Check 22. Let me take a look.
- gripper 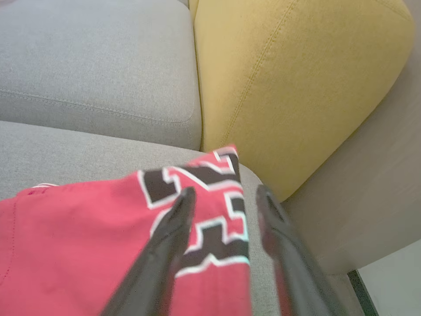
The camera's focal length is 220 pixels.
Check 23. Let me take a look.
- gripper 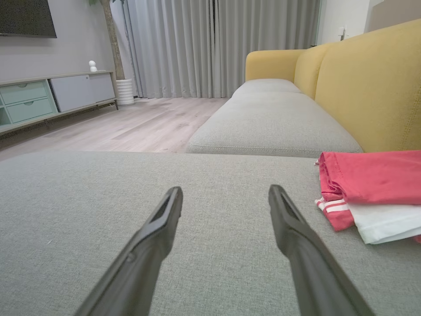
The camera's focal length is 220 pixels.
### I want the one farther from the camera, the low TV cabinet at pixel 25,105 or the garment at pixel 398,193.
low TV cabinet

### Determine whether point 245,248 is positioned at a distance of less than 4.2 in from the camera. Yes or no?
no

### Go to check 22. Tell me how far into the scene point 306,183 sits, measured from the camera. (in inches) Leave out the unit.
24.4

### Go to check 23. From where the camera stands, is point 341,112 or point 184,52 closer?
point 341,112

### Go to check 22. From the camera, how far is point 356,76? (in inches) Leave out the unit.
15.2

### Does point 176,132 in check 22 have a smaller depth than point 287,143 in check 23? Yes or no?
yes

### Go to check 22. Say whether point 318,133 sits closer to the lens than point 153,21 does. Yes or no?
yes

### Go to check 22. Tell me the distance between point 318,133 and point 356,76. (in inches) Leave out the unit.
5.0

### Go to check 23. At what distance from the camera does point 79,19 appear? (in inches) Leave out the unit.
112.4

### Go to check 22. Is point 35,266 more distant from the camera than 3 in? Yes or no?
yes

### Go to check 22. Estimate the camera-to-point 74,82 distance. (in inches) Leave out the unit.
17.2

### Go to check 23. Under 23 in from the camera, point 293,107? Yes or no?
no

